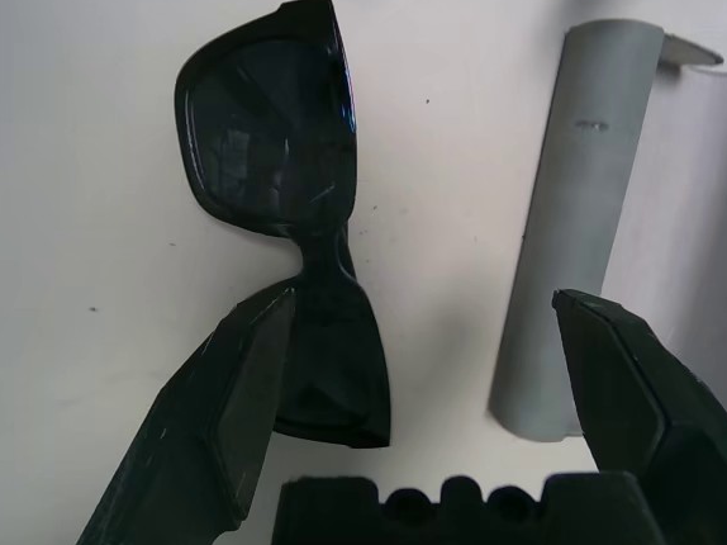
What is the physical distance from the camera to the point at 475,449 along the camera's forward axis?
8.26 inches

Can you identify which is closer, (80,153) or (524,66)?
(80,153)

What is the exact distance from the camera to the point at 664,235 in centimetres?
21.2

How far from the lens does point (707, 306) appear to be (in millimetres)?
214

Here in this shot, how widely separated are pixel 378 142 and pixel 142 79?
0.236 ft

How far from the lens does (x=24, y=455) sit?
0.155 meters

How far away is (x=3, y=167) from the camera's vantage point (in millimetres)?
134

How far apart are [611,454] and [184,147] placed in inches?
5.05

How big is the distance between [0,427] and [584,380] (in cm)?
16.5

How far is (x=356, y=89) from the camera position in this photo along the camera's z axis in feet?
0.514

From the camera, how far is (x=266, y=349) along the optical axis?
0.107 m

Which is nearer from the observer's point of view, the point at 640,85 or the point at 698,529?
the point at 698,529

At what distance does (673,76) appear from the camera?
0.191 metres

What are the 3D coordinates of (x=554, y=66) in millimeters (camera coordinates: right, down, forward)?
(68, -74, 175)

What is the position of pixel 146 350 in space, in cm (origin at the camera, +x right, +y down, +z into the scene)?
(-6.8, 2.5, 15.8)

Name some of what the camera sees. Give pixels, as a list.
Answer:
- black sunglasses (291, 216)

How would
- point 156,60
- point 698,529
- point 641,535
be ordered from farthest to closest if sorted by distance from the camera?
point 156,60
point 698,529
point 641,535

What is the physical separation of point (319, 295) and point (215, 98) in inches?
2.47
